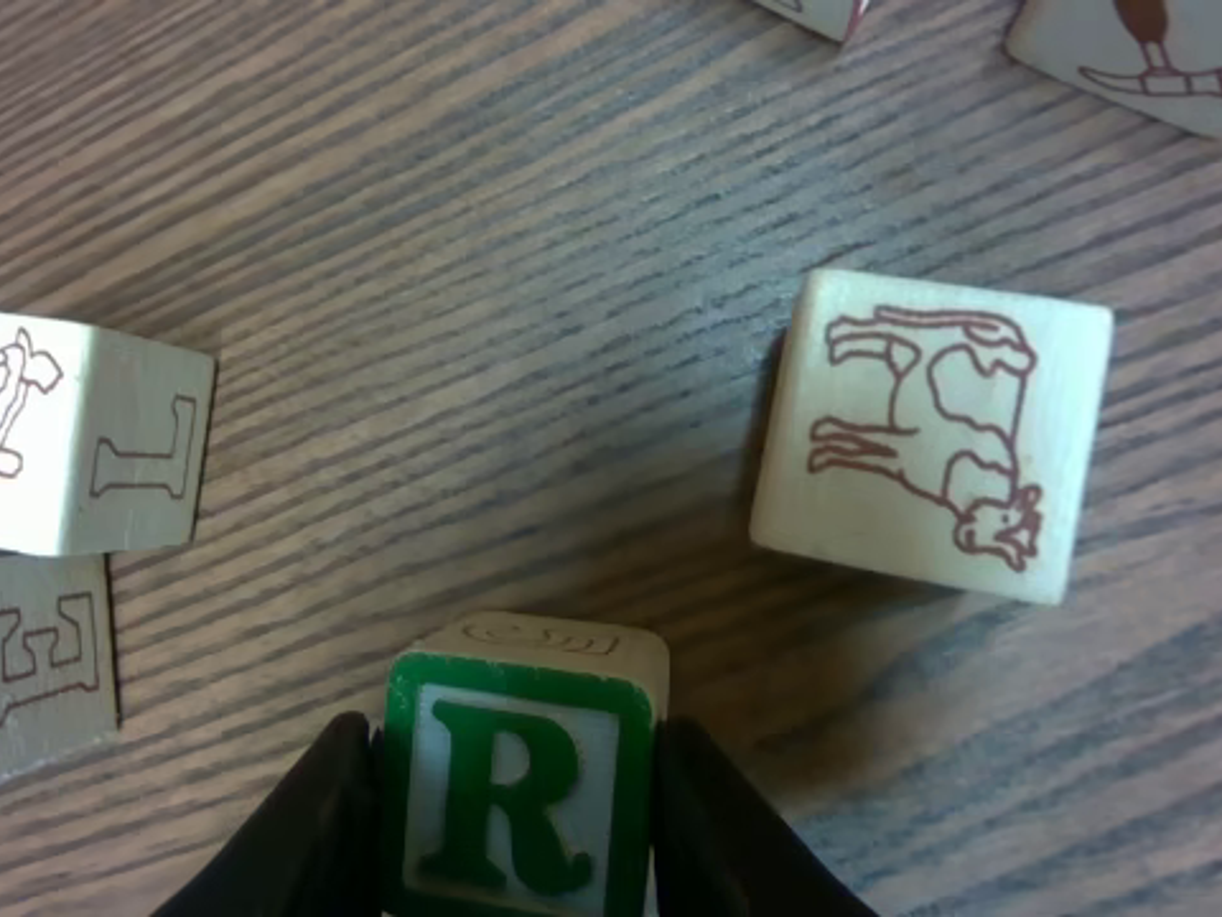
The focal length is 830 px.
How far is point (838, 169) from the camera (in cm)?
11.4
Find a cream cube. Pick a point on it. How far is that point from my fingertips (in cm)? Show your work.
Where the fingertips would meet: pixel (538, 758), depth ≈ 9.5 cm
Cream cube: pixel (940, 378), depth ≈ 8.2 cm
Ahead = object depth − fingertip depth = 8.2 − 9.5 = -1.3 cm
Right of the fingertips ≈ 4.0 cm
Down from the fingertips ≈ -4.2 cm
Straight-line distance = √(ahead² + right² + down²) = √((-1.3)² + 4.0² + (-4.2)²) = 5.9 cm
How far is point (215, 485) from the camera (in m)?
0.132
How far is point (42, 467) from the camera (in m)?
0.104
